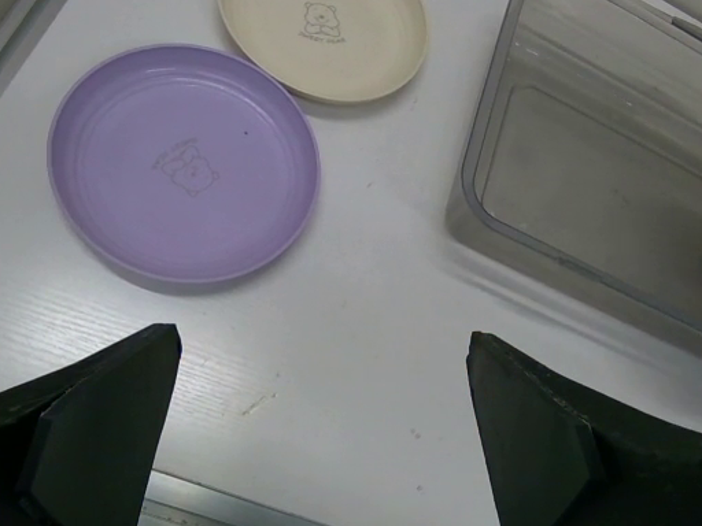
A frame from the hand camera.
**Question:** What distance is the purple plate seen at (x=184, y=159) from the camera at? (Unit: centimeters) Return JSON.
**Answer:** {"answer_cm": 42.4}

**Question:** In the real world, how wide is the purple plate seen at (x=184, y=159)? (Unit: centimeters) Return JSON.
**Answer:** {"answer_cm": 19.8}

